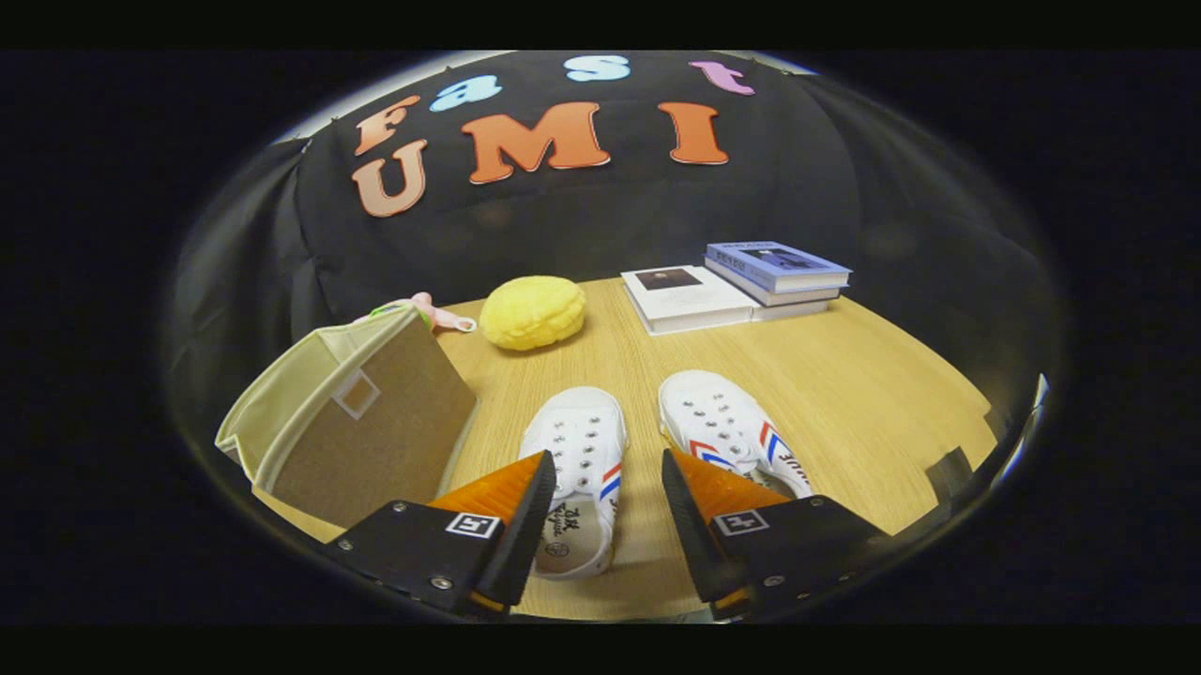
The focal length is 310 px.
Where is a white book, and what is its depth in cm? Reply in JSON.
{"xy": [681, 298], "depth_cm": 49.3}
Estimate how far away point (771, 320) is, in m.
0.45
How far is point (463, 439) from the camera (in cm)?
27.4
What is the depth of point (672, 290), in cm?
53.4
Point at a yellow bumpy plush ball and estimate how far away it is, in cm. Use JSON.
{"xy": [531, 315], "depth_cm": 38.2}
